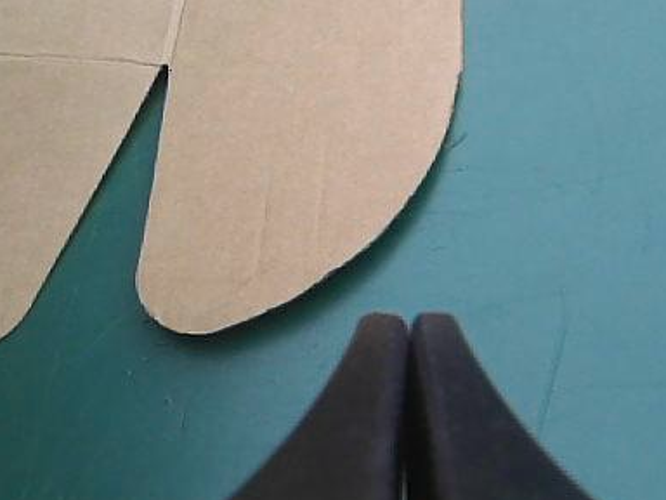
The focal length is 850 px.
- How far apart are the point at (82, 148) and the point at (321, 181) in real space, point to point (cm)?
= 7.8
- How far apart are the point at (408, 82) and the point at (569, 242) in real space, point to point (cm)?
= 7.4
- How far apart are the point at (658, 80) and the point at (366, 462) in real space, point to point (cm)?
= 22.5
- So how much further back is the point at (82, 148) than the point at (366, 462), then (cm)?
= 19.5
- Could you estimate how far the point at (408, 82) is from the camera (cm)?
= 27.7
